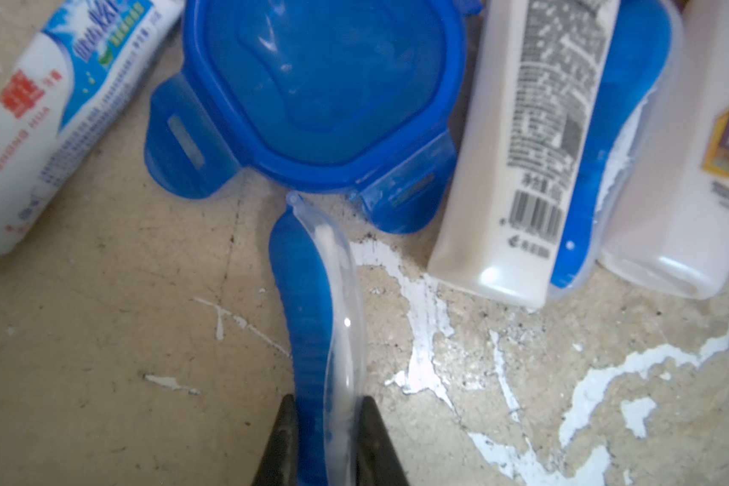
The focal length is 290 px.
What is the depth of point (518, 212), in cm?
7.8
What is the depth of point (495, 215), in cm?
7.9
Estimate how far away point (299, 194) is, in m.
0.098
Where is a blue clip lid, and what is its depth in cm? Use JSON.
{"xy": [313, 91], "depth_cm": 8.9}
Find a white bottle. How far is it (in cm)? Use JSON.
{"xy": [546, 39], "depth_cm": 8.2}
